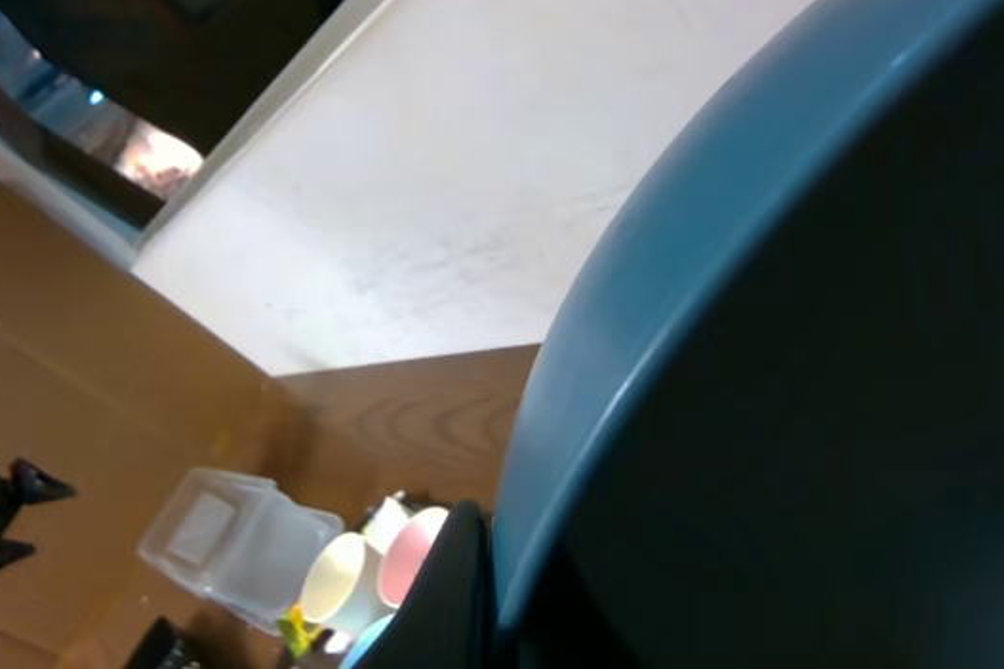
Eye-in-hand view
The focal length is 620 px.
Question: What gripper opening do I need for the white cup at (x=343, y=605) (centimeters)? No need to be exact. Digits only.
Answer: 7

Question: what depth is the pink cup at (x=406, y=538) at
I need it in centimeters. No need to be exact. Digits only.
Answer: 49

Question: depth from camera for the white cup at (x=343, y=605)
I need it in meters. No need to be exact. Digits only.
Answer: 0.48

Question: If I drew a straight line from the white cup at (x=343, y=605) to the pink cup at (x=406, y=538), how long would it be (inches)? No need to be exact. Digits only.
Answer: 3

